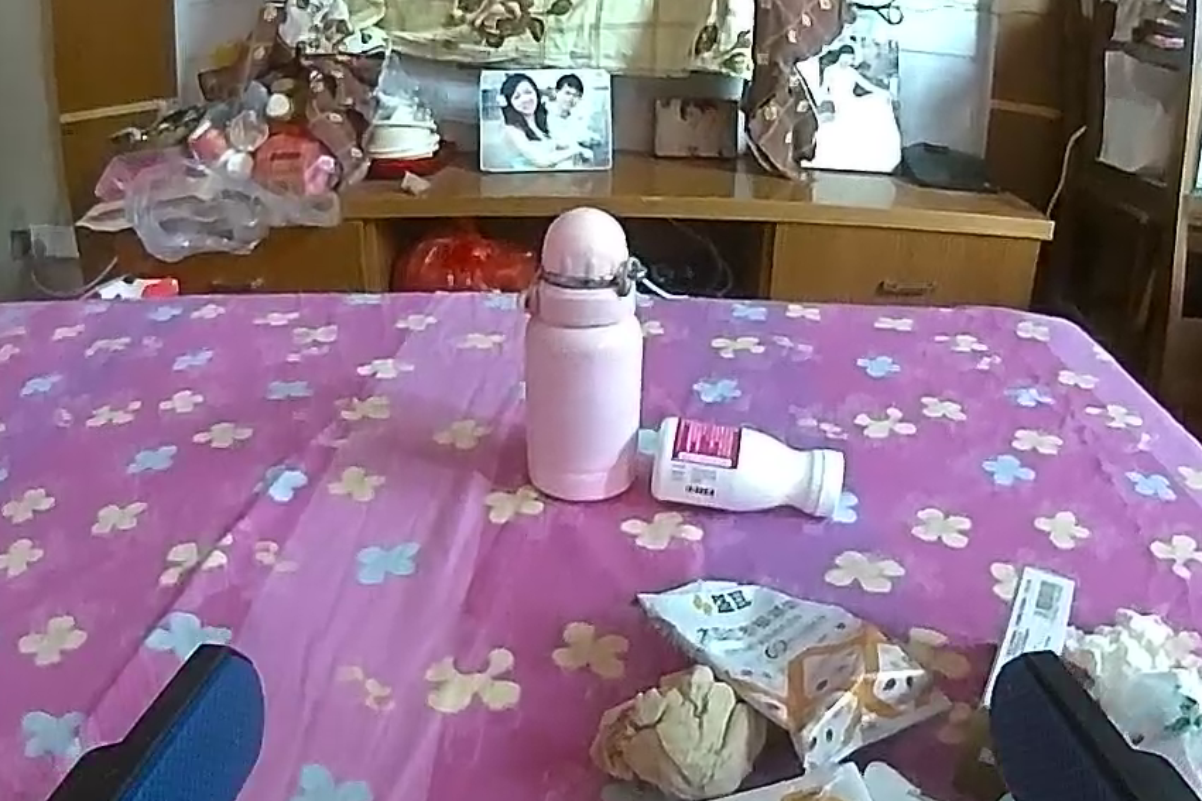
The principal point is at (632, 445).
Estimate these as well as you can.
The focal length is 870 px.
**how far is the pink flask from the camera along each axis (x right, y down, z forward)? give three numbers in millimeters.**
(-22, -25, 483)

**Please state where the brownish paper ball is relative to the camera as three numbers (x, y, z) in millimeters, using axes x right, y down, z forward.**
(21, 116, 309)

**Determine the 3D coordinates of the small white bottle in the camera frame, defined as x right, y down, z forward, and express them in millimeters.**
(67, 24, 487)

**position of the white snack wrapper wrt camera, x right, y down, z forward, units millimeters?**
(69, 99, 375)

